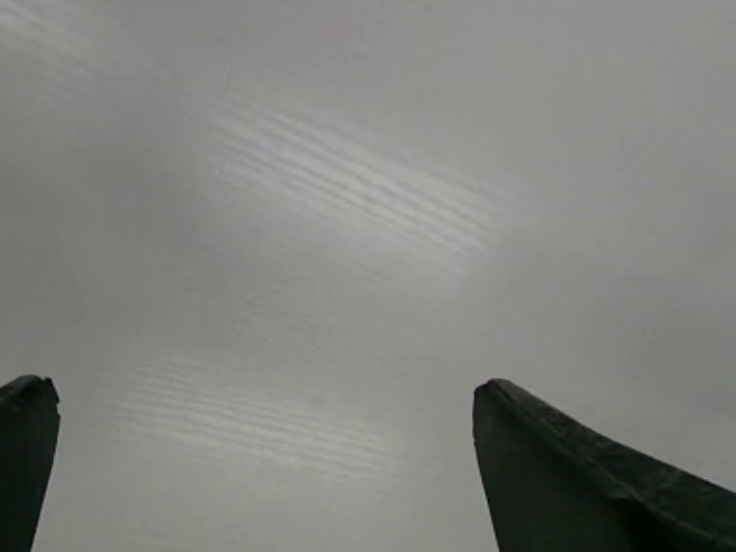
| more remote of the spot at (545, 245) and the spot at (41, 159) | spot at (545, 245) |
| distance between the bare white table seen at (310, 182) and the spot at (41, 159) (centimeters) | 10.7 |
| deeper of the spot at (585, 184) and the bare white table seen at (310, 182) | spot at (585, 184) |
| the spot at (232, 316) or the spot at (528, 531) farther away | spot at (232, 316) |
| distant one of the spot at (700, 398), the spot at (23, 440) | spot at (700, 398) |
